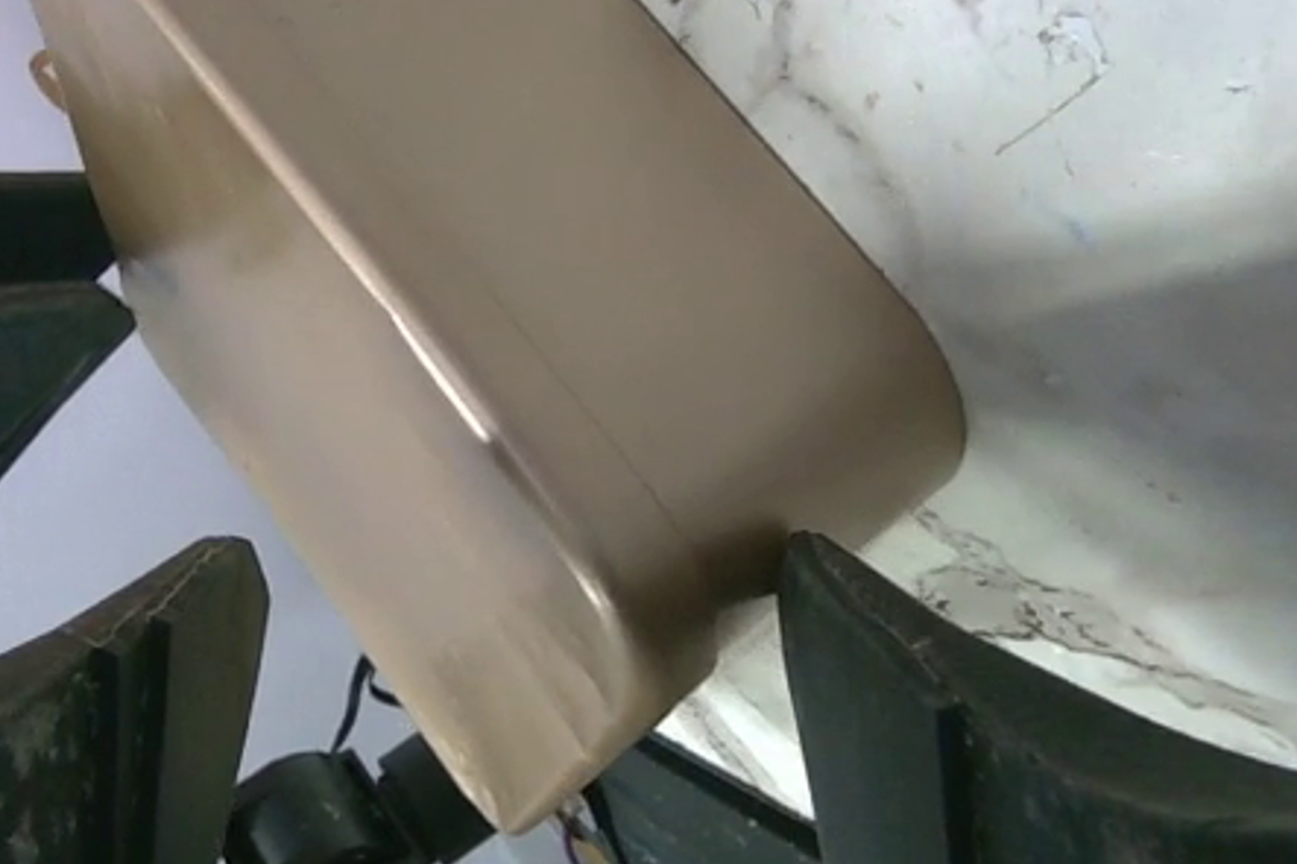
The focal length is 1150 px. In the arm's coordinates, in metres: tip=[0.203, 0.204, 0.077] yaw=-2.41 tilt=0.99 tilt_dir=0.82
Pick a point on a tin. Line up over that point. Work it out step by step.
Tin: at (469, 259)
Where the gripper would land: (517, 560)
Gap right in the picture ≈ -0.026 m
Gap up in the picture ≈ 0.026 m
Picture right, in the arm's axes = (cos(yaw), sin(yaw)) = (cos(-2.41), sin(-2.41)) = (-0.744, -0.668)
Picture up, in the arm's axes = (-sin(yaw), cos(yaw)) = (0.668, -0.744)
Move = gap right × picture right + gap up × picture up = -0.026 × (-0.744, -0.668) + 0.026 × (0.668, -0.744) = (0.037, -0.002) m
Goal = tip + move = (0.203, 0.204) + (0.037, -0.002) = (0.240, 0.202) m
Length of the move = √(0.037² + (-0.002)²) = 0.037 m
Lined up before the move (within 0.02 m)? 0.037 ≥ 0.02, so no
